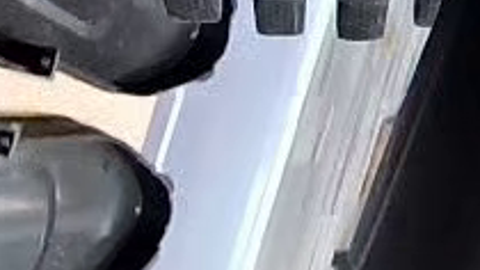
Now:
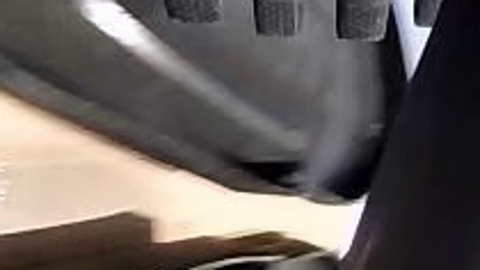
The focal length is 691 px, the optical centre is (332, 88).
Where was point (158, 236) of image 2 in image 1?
out of view
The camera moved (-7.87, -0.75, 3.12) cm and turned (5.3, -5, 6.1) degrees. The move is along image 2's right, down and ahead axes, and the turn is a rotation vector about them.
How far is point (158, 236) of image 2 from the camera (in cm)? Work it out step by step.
In image 1: out of view, so can't triangulate
Estimated depth ≈ 29.4 cm
